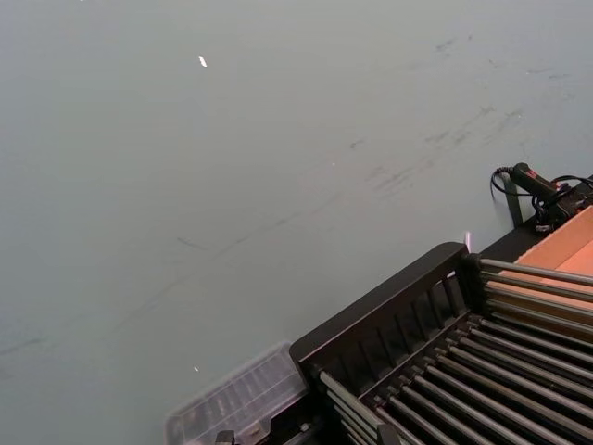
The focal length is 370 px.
I'm wondering how far the spot at pixel (347, 31) is from the spot at pixel (301, 119).
[A] 111mm [B] 210mm
A
Find the distance between the spot at pixel (353, 284) and the camera.
[A] 1013mm [B] 470mm [C] 690mm
B
What is the depth value of the spot at pixel (425, 177)?
[A] 489mm [B] 784mm [C] 1257mm [D] 305mm
A
Please compute the straight-line distance between the spot at pixel (425, 177) and the spot at pixel (251, 206).
[A] 409mm [B] 240mm
B
Do you think the spot at pixel (492, 196) or the spot at pixel (447, 345) is closer to the camera?
[A] the spot at pixel (447, 345) [B] the spot at pixel (492, 196)
A
how far the spot at pixel (447, 345) from the spot at pixel (492, 196)
[A] 170mm [B] 264mm [C] 411mm
B
Checking: how far is the spot at pixel (301, 119) from my camera right now?
[A] 587mm [B] 406mm [C] 848mm [D] 281mm
B
Depth estimate for the spot at pixel (251, 206), please.
[A] 404mm [B] 232mm
A
